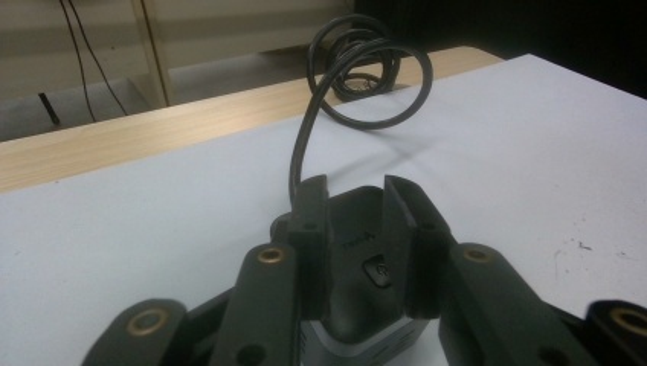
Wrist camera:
From this vantage point, how far off is the spot at column 299, row 266? Use a full sentence.
The camera depth at the spot at column 299, row 266 is 7.6 centimetres.
Determine whether the spot at column 478, row 168 or the spot at column 566, row 131 is closer to the camera. Use a full sentence.
Between the spot at column 478, row 168 and the spot at column 566, row 131, the lens is nearest to the spot at column 478, row 168.
What's the depth of the spot at column 60, row 122 in this frame? Use a full sentence.
The distance between the lens and the spot at column 60, row 122 is 136.4 centimetres.
So how much further back is the spot at column 502, row 138 than the spot at column 562, row 269, then? Use a full sentence.
The extra depth of the spot at column 502, row 138 over the spot at column 562, row 269 is 10.7 centimetres.
Where along the depth axis is the spot at column 109, row 173, counting from the camera? Use a full sentence.
From the lens, the spot at column 109, row 173 is about 22.8 centimetres away.
Judging from the image, how far is the spot at column 478, row 168 from the spot at column 109, row 173? Use a full sentence.
The segment joining the spot at column 478, row 168 and the spot at column 109, row 173 has a length of 27.9 centimetres.
I need the actual distance from the spot at column 562, row 269 to the spot at column 502, row 138, not the on-screen one. Use a full sentence.
In the real scene, the spot at column 562, row 269 and the spot at column 502, row 138 are separated by 14.5 centimetres, point to point.
